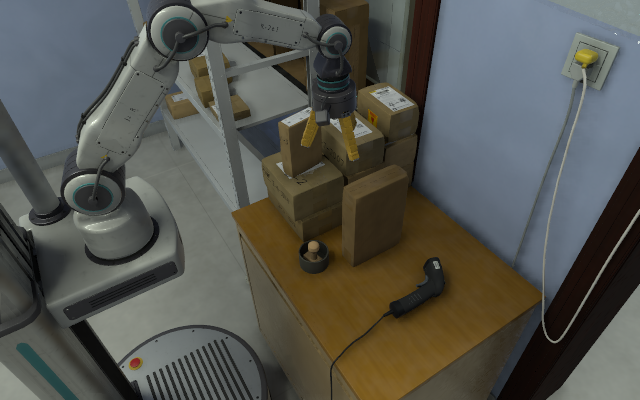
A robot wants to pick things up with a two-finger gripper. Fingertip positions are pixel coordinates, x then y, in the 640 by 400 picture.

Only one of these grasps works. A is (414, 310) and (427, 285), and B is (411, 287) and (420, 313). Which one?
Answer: B

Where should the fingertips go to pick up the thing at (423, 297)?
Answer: [[407, 288], [436, 307]]

